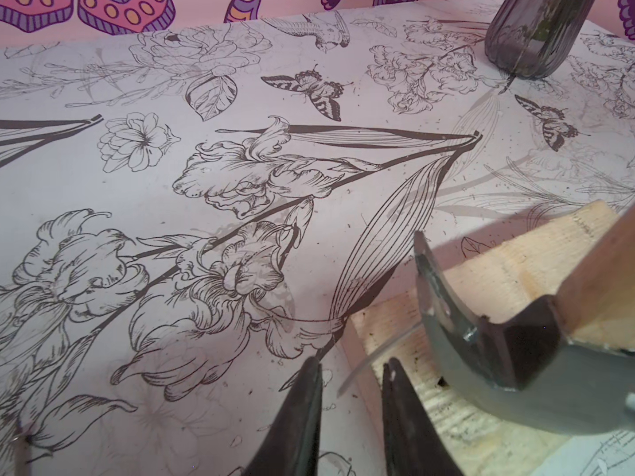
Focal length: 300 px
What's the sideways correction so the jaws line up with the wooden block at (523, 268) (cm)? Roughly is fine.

right 10 cm

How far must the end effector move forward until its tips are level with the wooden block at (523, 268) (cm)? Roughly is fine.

7 cm

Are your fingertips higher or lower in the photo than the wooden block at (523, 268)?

lower

